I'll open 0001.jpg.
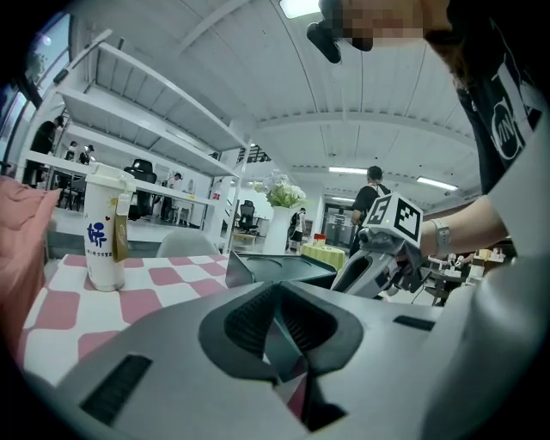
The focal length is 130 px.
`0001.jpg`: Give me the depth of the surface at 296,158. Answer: It's about 3.56 m away.
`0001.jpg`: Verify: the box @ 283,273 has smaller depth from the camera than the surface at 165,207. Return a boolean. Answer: True
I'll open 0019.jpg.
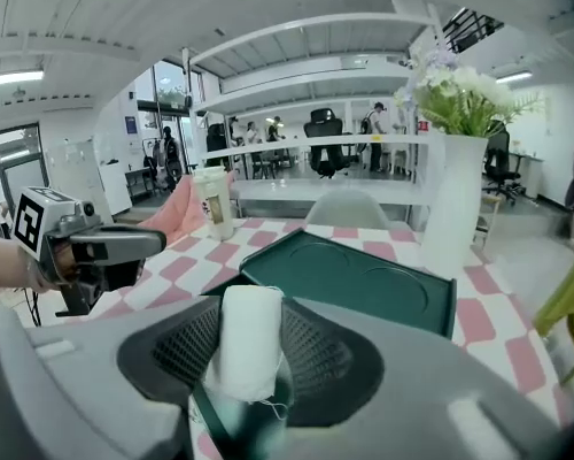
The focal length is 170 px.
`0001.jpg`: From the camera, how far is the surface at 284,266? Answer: Its depth is about 0.29 m.
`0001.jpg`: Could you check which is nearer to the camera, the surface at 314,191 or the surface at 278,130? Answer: The surface at 278,130 is in front.
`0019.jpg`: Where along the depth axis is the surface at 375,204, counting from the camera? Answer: Around 0.67 m.
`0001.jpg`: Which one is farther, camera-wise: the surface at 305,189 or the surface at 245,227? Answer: The more distant is the surface at 305,189.
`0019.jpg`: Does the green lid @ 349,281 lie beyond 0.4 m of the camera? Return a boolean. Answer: False
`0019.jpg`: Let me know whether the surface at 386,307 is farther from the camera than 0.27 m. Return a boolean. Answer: False
